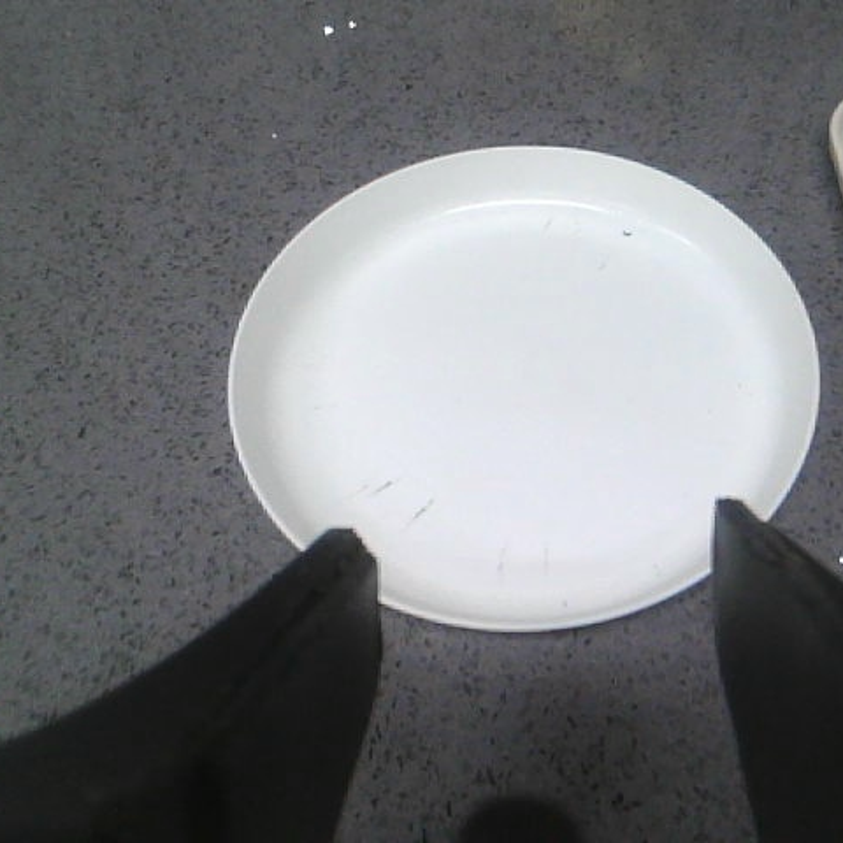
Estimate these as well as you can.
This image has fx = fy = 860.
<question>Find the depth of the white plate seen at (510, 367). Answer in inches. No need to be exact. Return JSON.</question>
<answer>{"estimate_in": 12}</answer>
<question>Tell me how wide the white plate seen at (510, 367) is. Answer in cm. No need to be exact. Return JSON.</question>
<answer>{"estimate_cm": 18}</answer>
